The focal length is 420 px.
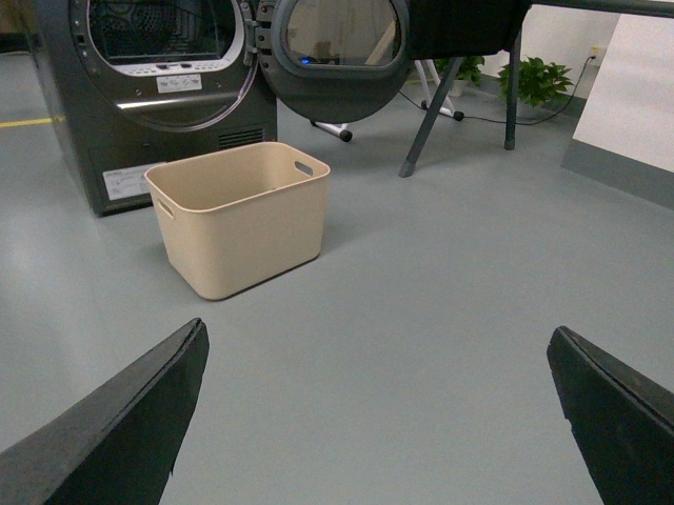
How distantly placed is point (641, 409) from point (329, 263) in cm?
104.0

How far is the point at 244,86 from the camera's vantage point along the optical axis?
1.267 m

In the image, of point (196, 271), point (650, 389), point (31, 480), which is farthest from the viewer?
point (196, 271)

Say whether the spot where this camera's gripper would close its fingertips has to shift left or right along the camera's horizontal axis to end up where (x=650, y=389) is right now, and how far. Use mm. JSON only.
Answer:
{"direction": "right", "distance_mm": 47}

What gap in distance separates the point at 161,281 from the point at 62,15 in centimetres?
65.1

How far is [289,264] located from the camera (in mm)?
1059

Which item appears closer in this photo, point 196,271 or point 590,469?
point 590,469

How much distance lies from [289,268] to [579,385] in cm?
99.5

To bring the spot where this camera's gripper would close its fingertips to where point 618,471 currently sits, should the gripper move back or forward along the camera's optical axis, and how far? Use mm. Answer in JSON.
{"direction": "back", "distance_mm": 23}

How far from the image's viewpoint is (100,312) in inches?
35.28

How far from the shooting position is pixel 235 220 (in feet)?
2.880

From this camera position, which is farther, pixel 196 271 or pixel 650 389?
pixel 196 271

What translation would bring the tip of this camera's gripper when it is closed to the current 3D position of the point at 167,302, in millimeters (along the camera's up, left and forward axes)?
(-78, 387, 834)

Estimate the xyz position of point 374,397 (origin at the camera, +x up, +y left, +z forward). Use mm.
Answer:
(-253, -69, 771)

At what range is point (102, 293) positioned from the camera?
3.117ft

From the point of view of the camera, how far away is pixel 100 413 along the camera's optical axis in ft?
0.222

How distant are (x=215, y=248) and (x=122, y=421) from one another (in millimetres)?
848

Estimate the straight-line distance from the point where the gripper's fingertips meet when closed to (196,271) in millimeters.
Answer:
879

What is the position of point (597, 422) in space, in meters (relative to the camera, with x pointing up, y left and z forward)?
(-0.033, -0.052, 0.083)

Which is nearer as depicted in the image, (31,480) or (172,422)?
(31,480)

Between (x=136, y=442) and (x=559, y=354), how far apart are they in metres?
0.089

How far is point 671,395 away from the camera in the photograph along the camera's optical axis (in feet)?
0.251

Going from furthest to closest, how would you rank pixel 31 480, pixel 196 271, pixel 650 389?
pixel 196 271, pixel 650 389, pixel 31 480

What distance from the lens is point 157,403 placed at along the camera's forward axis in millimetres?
77

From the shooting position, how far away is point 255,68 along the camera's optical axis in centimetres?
125.9

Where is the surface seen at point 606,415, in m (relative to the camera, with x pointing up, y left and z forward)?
(-0.031, -0.053, 0.081)
